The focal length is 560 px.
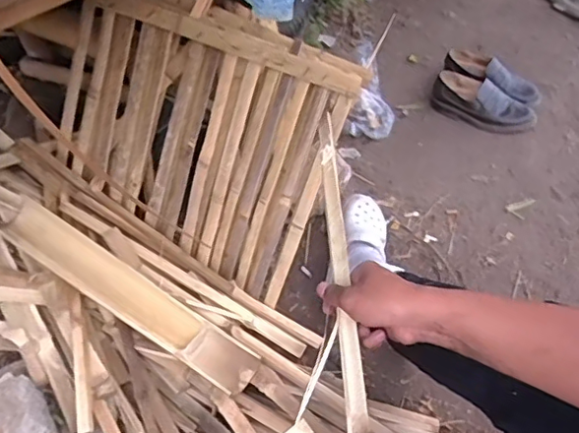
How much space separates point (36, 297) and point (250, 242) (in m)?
0.368

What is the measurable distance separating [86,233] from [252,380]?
38.7 centimetres

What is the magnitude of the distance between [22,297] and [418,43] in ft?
4.010

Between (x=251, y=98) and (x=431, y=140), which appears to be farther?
(x=431, y=140)

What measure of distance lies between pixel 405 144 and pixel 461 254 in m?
0.373

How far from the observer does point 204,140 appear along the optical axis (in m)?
1.000

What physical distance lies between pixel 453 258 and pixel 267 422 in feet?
1.701

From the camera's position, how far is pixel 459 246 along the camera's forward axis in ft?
3.791

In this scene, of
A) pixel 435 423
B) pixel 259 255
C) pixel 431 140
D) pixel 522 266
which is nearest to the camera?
pixel 435 423

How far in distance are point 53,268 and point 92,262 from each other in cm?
5.9

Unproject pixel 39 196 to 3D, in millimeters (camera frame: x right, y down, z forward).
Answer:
(-460, -31, 1130)

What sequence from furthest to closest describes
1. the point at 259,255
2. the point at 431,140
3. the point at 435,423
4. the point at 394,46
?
the point at 394,46, the point at 431,140, the point at 259,255, the point at 435,423

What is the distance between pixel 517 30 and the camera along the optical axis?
163.4cm

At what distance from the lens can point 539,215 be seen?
3.939ft

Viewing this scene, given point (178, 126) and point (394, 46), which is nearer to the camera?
point (178, 126)

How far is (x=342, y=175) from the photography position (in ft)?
4.095

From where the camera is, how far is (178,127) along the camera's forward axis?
3.313ft

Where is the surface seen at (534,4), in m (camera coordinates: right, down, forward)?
(0.749, -0.641, 1.697)

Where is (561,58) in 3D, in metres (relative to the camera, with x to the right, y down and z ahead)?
(0.777, -0.447, 1.558)

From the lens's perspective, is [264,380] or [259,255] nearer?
[264,380]

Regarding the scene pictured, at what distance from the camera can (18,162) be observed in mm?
1127

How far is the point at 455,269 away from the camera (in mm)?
1114

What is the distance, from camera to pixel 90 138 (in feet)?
3.591
